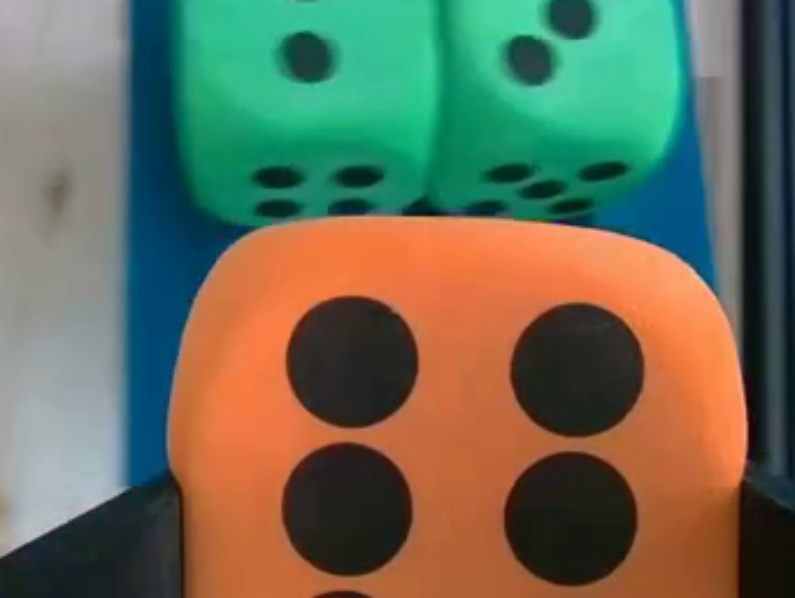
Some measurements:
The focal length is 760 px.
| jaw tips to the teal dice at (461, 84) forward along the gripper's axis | 15.2 cm |
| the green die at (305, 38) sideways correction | Left 3.8 cm |
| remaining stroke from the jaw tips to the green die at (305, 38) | 14.6 cm |
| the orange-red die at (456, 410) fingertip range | 1.8 cm |
